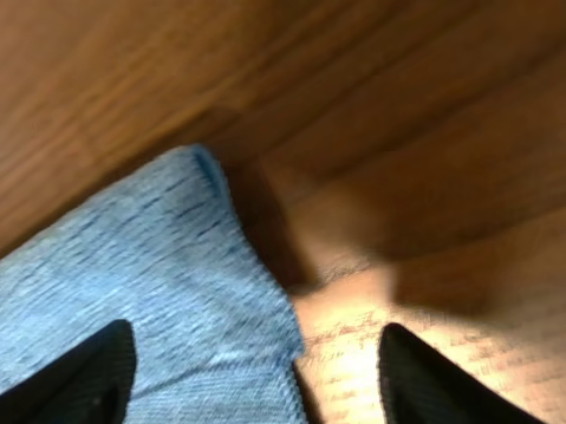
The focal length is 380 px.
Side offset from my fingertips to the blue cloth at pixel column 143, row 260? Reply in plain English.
Compared with the fingertips, the blue cloth at pixel column 143, row 260 sits off to the side by 36 mm left.
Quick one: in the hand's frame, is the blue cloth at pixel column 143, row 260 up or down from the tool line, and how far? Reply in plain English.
For the arm to point straight at the blue cloth at pixel column 143, row 260, its up/down shift in the gripper's own frame is 5 mm up.
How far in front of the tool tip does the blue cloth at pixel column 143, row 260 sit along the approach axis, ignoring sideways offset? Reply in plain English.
In the gripper's forward direction, the gap from the tips to the blue cloth at pixel column 143, row 260 measures 34 mm.
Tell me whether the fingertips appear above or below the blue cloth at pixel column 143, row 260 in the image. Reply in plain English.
In the image, the fingertips are below the blue cloth at pixel column 143, row 260.
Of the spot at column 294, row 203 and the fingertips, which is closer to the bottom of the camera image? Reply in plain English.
The fingertips are closer to the bottom edge than the spot at column 294, row 203.
